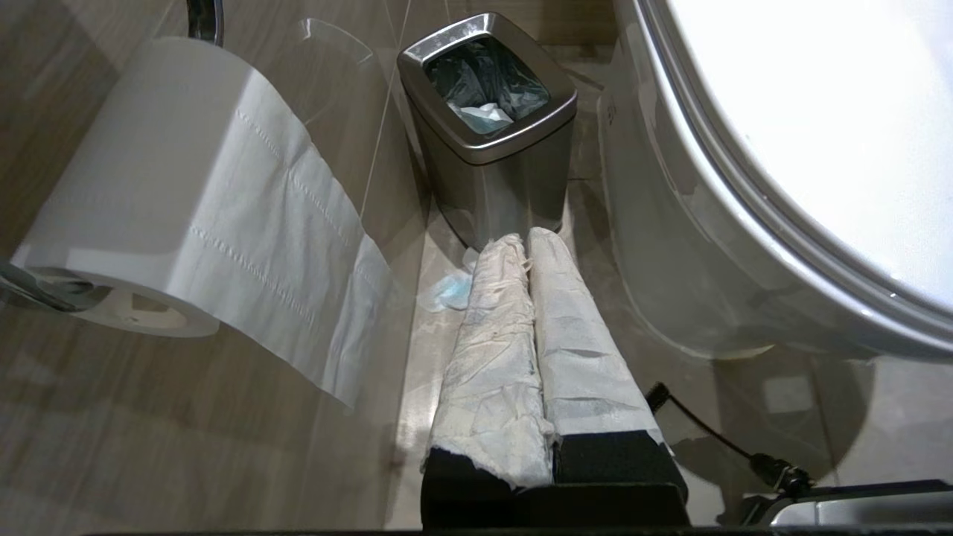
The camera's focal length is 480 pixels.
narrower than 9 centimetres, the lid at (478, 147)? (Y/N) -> N
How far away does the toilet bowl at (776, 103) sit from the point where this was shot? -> 35.1 centimetres
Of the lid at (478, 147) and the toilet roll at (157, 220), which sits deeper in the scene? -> the lid
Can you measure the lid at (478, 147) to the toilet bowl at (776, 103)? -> 31.6 centimetres
